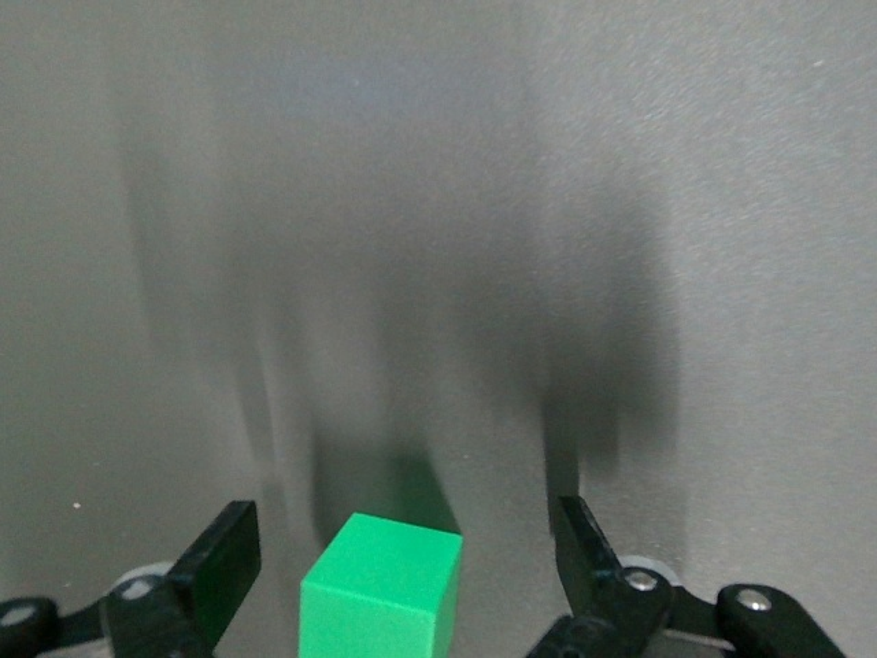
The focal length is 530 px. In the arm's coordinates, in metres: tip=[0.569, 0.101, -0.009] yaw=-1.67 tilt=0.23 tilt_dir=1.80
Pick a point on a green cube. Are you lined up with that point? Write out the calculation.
Green cube: at (381, 598)
Where the gripper would land: (409, 535)
Offset right in the picture ~ 0.005 m (as if seen from straight overhead; perspective puts the point's pixel left of the landing spot)
Offset up in the picture ~ 0.004 m
Picture right, in the arm's axes = (cos(yaw), sin(yaw)) = (cos(-1.67), sin(-1.67)) = (-0.099, -0.995)
Picture up, in the arm's axes = (-sin(yaw), cos(yaw)) = (0.995, -0.099)
Move = offset right * picture right + offset up * picture up = 0.005 * (-0.099, -0.995) + 0.004 * (0.995, -0.099) = (0.003, -0.005) m
New position = tip + move = (0.569, 0.101) + (0.003, -0.005) = (0.572, 0.096) m
Length of the move = sqrt(0.003**2 + (-0.005)**2) = 0.006 m
Lined up (within 0.02 m)? 0.006 < 0.02, so yes
